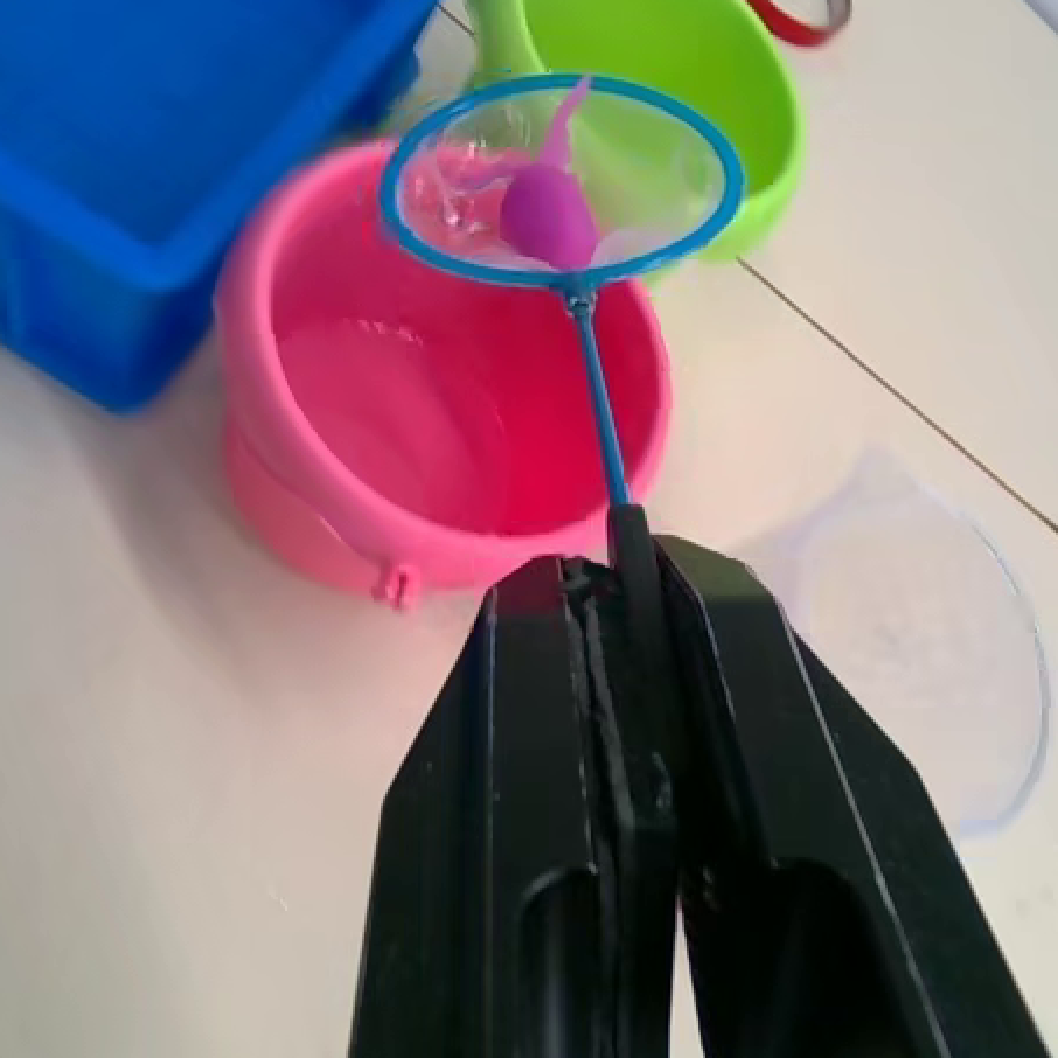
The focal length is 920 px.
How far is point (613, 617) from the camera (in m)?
0.080
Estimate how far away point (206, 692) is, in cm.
24.9
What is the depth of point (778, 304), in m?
0.402
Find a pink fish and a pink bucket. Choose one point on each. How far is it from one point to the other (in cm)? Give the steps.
Pink fish: pixel (554, 216), depth ≈ 19.0 cm
Pink bucket: pixel (433, 405), depth ≈ 29.2 cm
Difference in the image plane ≈ 4.7 cm
Depth difference = 29.2 - 19.0 = 10.2 cm
Total distance = √(difference in the image plane² + depth difference²) = √(4.7² + 10.2²) = 11.2 cm
